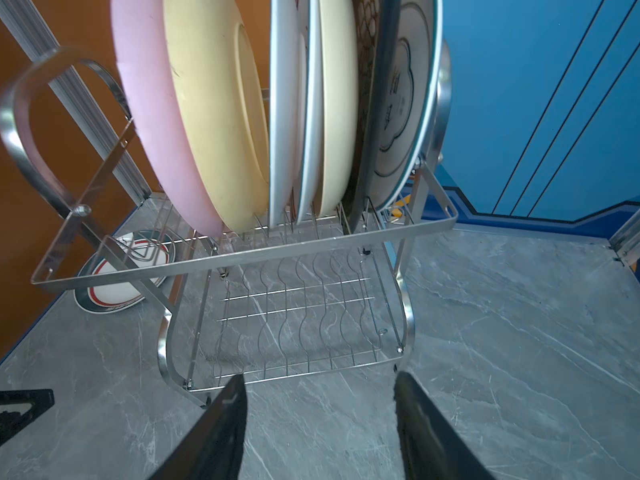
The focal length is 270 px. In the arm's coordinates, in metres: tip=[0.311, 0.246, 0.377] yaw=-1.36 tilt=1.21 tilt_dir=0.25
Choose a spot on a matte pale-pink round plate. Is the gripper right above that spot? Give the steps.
Matte pale-pink round plate: pixel (136, 15)
Going straight down, the gripper lands at: (343, 468)
Error right in the image ≈ -0.089 m
Error up in the image ≈ 0.151 m
Image right, in the arm's axes = (cos(yaw), sin(yaw)) = (cos(-1.36), sin(-1.36)) = (0.209, -0.978)
Image up, in the arm's axes = (-sin(yaw), cos(yaw)) = (0.978, 0.209)
Move = error right × image right + error up × image up = -0.089 × (0.209, -0.978) + 0.151 × (0.978, 0.209) = (0.129, 0.119) m
Goal = tip + move = (0.311, 0.246) + (0.129, 0.119) = (0.440, 0.365) m
Length of the move = √(0.129² + 0.119²) = 0.176 m
Lined up (within 0.02 m)? 0.176 ≥ 0.02, so no
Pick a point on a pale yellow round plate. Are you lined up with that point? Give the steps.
Pale yellow round plate: pixel (334, 75)
Going straight down, the gripper lands at: (343, 468)
Error right in the image ≈ 0.014 m, ignoring height (the point only appears left of the landing spot because of the viewpoint)
Error up in the image ≈ 0.138 m
Image right, in the arm's axes = (cos(yaw), sin(yaw)) = (cos(-1.36), sin(-1.36)) = (0.209, -0.978)
Image up, in the arm's axes = (-sin(yaw), cos(yaw)) = (0.978, 0.209)
Move = error right × image right + error up × image up = 0.014 × (0.209, -0.978) + 0.138 × (0.978, 0.209) = (0.138, 0.015) m
Goal = tip + move = (0.311, 0.246) + (0.138, 0.015) = (0.449, 0.261) m
Length of the move = √(0.138² + 0.015²) = 0.139 m
Lined up (within 0.02 m)? 0.139 ≥ 0.02, so no
